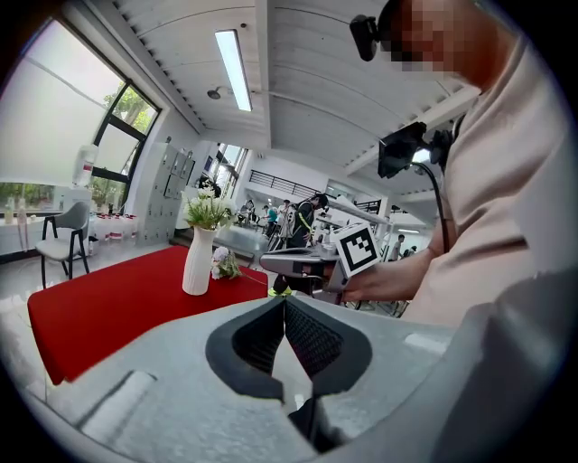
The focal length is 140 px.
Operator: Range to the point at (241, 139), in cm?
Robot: Close to 289.0 centimetres.
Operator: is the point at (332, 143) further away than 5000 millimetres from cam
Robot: No.
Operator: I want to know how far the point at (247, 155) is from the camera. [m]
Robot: Depth: 4.316 metres.
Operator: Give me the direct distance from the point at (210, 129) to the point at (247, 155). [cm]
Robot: About 160.3 centimetres apart.
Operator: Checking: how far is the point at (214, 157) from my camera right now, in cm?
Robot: It's about 390.6 centimetres away.
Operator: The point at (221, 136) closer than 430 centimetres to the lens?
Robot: Yes.
